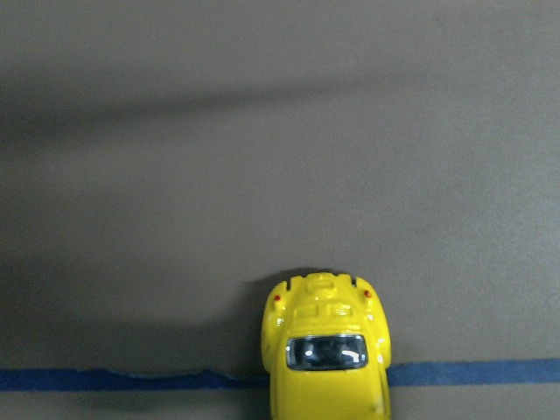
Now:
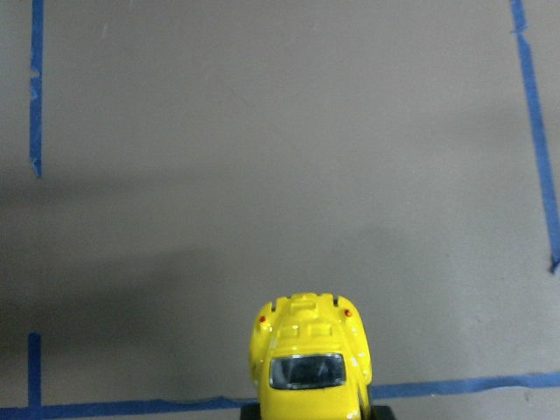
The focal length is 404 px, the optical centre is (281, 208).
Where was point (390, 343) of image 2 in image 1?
[538, 318]
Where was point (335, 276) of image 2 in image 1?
[439, 183]
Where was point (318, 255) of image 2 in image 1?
[408, 139]
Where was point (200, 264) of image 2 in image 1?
[171, 150]
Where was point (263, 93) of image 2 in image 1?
out of view
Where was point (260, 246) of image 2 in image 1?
[289, 117]
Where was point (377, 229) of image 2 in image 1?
[537, 91]
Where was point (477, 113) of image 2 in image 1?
out of view
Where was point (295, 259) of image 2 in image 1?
[359, 146]
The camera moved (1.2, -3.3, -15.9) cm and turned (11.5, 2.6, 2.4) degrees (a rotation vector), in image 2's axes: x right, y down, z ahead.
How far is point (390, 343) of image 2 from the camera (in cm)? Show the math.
Match in image 1: (538, 318)
Lens distortion: small
Corrected for the turn = (538, 318) rotated by (-11.5, -2.6, -2.4) degrees = (537, 395)
Parallax in x = 537 − 390 = 147 px
Pixels from centre = 537 − 281 = 256 px
Depth = (focal length × move right − pixels from centre × move ahead) ÷ parallax = (404 × 1.2 − 256 × (-15.9)) ÷ 147 = (484.8 − (-4070.4)) ÷ 147 = 4555.2 ÷ 147 = 31.0 cm
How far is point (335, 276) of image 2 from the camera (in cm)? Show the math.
Match in image 1: (439, 183)
Lens distortion: small
Corrected for the turn = (439, 183) rotated by (-11.5, -2.6, -2.4) degrees = (420, 258)
Parallax in x = 420 − 335 = 85 px
Pixels from centre = 420 − 281 = 139 px
Depth = (focal length × move right − pixels from centre × move ahead) ÷ parallax = (404 × 1.2 − 139 × (-15.9)) ÷ 85 = (484.8 − (-2210.1)) ÷ 85 = 2694.9 ÷ 85 = 31.7 cm
